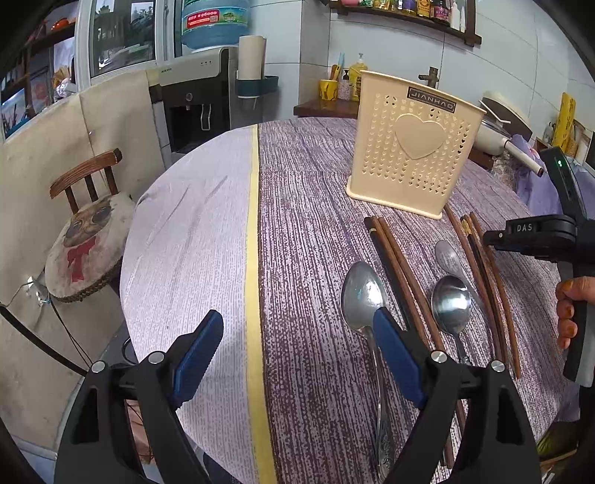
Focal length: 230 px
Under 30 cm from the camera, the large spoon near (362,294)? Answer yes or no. Yes.
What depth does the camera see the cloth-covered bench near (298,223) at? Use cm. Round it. 23 cm.
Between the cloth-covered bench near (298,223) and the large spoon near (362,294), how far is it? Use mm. 104 mm.
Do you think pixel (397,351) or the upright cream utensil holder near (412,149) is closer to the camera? Pixel (397,351).
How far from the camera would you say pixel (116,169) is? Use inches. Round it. 23 in.
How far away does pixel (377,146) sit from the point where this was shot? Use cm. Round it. 22 cm.
